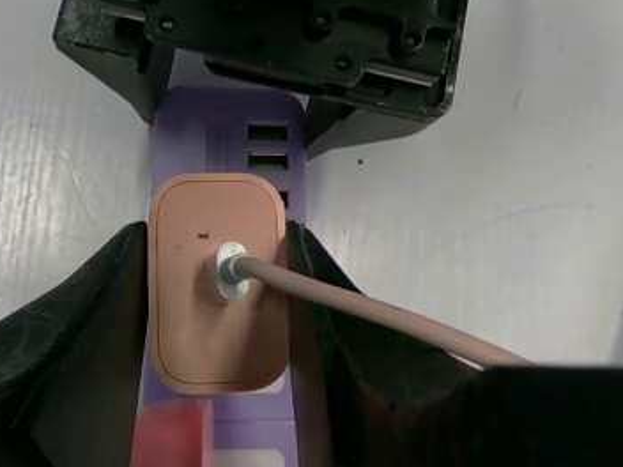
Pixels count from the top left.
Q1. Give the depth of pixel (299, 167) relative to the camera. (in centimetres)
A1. Roughly 22.1 centimetres.

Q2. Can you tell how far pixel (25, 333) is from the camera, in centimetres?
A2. Roughly 8.6 centimetres.

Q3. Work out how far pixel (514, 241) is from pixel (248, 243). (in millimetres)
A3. Roughly 153 millimetres.

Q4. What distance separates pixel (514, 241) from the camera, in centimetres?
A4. Roughly 26.5 centimetres.

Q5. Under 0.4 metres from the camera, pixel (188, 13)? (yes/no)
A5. Yes.

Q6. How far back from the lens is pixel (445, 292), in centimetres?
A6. Roughly 25.7 centimetres.

